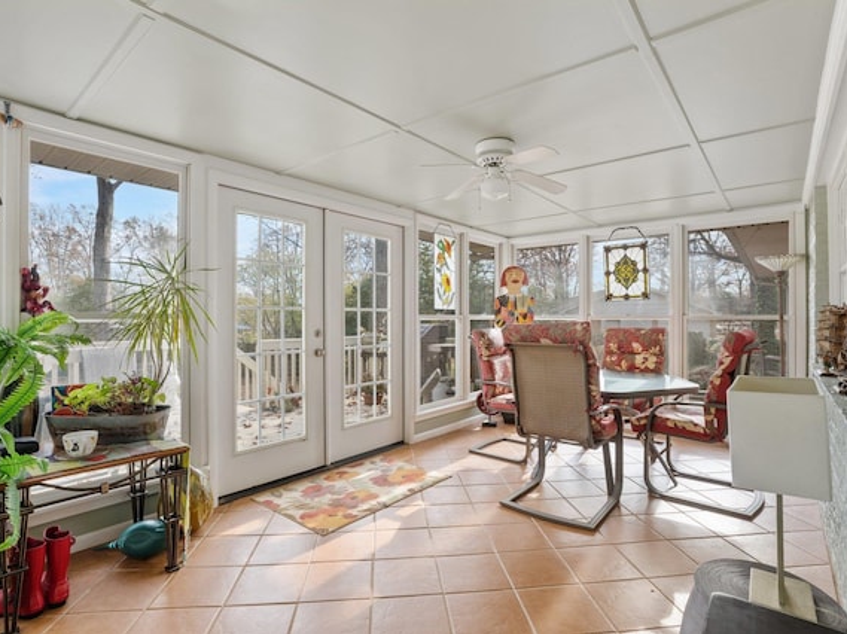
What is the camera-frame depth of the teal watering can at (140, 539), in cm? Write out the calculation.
Opposite edges: (108, 544), (165, 544)
Real size parallel to the image plane: about 29.8 cm
Size in the image = 165 - 108 = 57 px
Focal length: about 450 px
Depth = focal length * real size / size in the image = 450 * 29.8 / 57 = 235.3 cm
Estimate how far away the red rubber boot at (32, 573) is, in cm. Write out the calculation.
Opposite edges: (37, 539), (31, 618)
Real size parallel to the image plane: about 32.9 cm
Size in the image = sqrt((37 - 31)^2 + (618 - 539)^2) = 79 px
Depth = focal length * real size / size in the image = 450 * 32.9 / 79 = 187.4 cm
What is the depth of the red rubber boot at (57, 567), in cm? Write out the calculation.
Opposite edges: (58, 526), (58, 607)
Real size parallel to the image plane: about 34.9 cm
Size in the image = 607 - 526 = 81 px
Depth = focal length * real size / size in the image = 450 * 34.9 / 81 = 193.9 cm
